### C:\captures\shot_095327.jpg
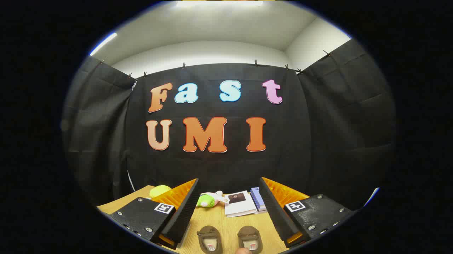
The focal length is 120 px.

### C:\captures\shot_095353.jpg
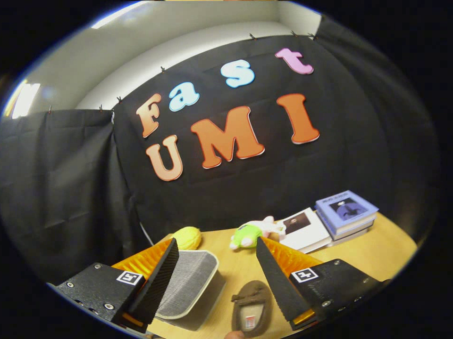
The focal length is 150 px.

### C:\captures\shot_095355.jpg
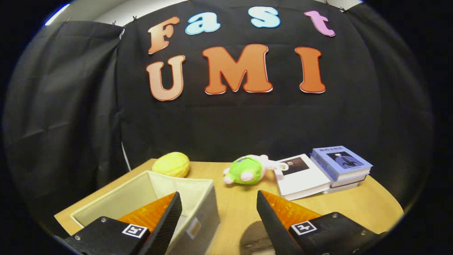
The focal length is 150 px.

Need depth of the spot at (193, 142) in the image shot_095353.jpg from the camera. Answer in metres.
The spot at (193, 142) in the image shot_095353.jpg appears at a camera distance of 0.895 m.
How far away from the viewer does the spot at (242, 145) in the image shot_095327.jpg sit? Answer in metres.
The spot at (242, 145) in the image shot_095327.jpg is at a depth of 0.901 m.
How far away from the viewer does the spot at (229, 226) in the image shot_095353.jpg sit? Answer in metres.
The spot at (229, 226) in the image shot_095353.jpg appears at a camera distance of 0.889 m.
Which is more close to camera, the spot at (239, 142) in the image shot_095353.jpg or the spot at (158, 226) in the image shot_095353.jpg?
Of the spot at (158, 226) in the image shot_095353.jpg and the spot at (239, 142) in the image shot_095353.jpg, the one nearer the lens is the spot at (239, 142) in the image shot_095353.jpg.
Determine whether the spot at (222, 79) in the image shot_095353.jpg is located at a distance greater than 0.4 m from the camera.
Yep
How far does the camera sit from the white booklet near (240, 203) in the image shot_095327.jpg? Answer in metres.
The camera's distance to the white booklet near (240, 203) in the image shot_095327.jpg comes out to 0.539 m.
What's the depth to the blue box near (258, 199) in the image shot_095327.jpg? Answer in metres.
The picture puts the blue box near (258, 199) in the image shot_095327.jpg at a depth of 0.512 m.
